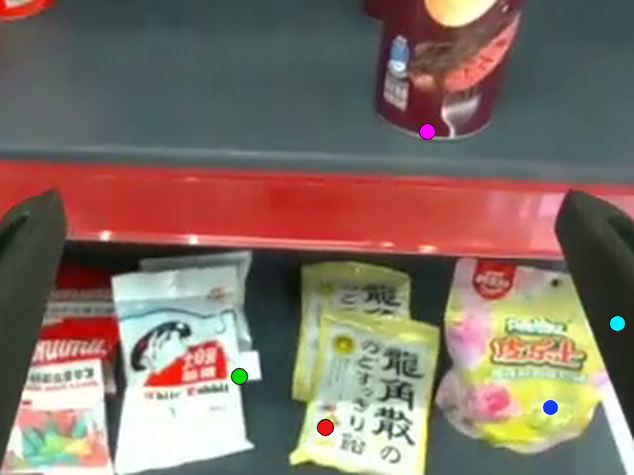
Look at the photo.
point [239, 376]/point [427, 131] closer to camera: point [427, 131]
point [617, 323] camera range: 11.2 cm
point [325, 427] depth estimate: 67.1 cm
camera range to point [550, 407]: 65.1 cm
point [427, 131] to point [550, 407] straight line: 40.7 cm
